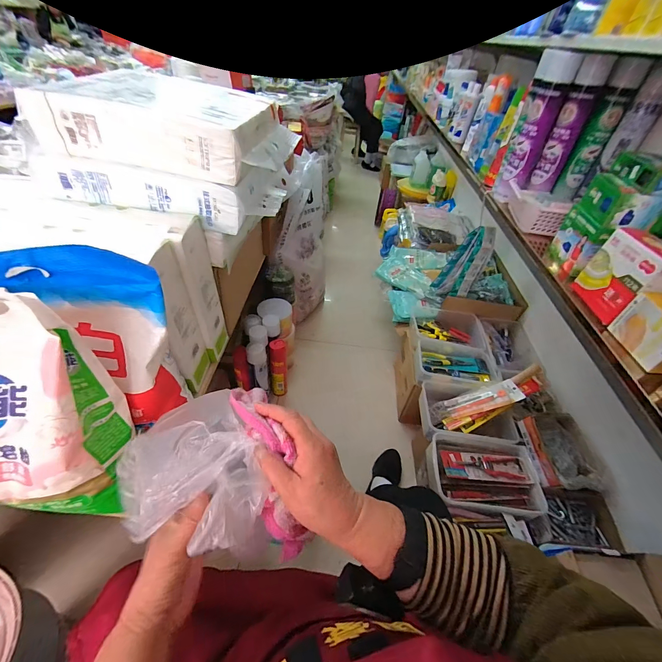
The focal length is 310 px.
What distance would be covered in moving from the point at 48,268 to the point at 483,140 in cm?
132.4

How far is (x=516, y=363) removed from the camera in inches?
44.79

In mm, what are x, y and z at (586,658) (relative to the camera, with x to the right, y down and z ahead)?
(182, 234, 221)

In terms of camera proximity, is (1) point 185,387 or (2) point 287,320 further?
(2) point 287,320

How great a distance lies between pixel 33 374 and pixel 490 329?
1.26 m

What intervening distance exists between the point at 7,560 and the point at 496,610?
3.767 ft

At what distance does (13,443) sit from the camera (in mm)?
417

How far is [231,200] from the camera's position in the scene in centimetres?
56.1

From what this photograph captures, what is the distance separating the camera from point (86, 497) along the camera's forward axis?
0.47m

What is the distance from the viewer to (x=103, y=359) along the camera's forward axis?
481 mm

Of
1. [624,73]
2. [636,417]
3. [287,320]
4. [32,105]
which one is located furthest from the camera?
[287,320]

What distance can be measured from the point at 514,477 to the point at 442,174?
6.423 feet

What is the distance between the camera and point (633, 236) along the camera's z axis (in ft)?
1.69

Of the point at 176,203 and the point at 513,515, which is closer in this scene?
the point at 176,203

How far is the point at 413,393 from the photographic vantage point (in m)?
1.09

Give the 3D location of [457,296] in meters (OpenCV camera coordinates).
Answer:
(0.490, -0.134, 1.197)

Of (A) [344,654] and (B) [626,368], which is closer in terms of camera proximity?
(A) [344,654]

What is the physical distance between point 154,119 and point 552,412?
3.885 feet

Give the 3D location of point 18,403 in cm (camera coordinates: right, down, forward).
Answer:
(-40.5, 9.5, 40.2)

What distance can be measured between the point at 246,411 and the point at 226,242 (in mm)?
410

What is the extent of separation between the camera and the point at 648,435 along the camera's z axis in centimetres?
43.0

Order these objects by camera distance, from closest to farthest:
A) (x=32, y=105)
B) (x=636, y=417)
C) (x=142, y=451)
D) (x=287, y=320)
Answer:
(x=142, y=451) → (x=636, y=417) → (x=32, y=105) → (x=287, y=320)

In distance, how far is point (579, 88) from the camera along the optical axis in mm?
742
